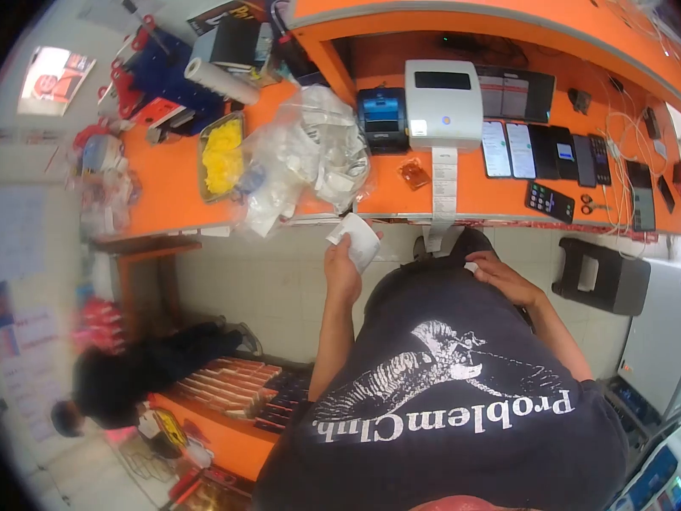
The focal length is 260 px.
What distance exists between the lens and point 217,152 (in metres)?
0.807

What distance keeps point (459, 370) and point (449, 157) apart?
0.516m

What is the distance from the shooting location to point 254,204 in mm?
677

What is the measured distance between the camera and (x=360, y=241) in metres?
0.521

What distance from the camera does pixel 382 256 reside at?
1491mm

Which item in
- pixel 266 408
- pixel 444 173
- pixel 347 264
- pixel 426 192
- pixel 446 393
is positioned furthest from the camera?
pixel 266 408

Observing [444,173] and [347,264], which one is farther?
[444,173]

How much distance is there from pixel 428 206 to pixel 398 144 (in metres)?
0.182

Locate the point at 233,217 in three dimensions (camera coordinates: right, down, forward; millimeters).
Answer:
(-332, -120, 759)

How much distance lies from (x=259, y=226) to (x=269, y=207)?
5.8 centimetres

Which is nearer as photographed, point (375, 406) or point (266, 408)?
point (375, 406)

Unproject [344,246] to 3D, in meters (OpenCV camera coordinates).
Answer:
(0.008, -0.017, 0.489)

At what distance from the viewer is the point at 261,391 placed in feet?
4.420

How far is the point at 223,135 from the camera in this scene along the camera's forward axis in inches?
31.06

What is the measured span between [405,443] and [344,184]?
1.816 ft

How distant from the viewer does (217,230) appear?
3.435 ft

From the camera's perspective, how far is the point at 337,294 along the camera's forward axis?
18.47 inches

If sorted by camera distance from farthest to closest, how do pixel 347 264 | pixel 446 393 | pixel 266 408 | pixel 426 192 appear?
1. pixel 266 408
2. pixel 426 192
3. pixel 347 264
4. pixel 446 393

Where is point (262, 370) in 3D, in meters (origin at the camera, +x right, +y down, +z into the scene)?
(-0.524, 0.746, 1.541)

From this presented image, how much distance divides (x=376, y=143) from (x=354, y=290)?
0.398m

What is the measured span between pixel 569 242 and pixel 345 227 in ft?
4.375

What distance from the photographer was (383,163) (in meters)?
0.675
